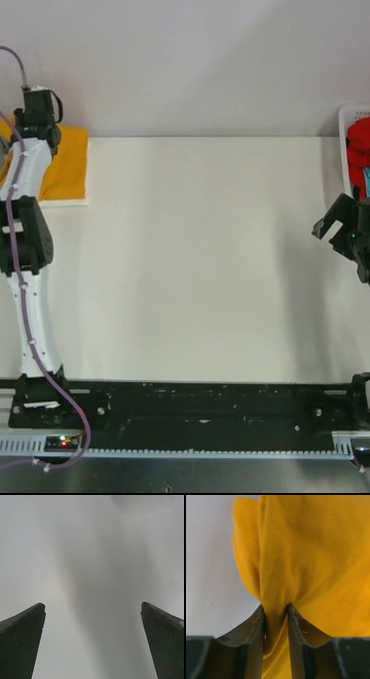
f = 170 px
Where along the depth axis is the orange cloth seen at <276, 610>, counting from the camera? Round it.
0.13 m.
